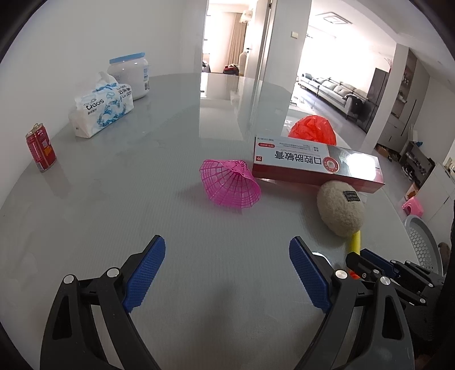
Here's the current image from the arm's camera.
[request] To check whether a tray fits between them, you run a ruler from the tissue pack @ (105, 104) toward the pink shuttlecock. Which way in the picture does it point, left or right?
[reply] right
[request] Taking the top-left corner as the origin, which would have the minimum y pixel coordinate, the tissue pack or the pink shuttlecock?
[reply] the tissue pack
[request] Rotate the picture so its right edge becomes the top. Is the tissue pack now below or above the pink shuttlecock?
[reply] below
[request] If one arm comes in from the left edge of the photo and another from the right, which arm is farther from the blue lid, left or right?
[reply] right
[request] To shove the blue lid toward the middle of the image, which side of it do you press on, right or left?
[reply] left
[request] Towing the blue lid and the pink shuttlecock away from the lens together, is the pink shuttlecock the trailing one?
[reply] yes
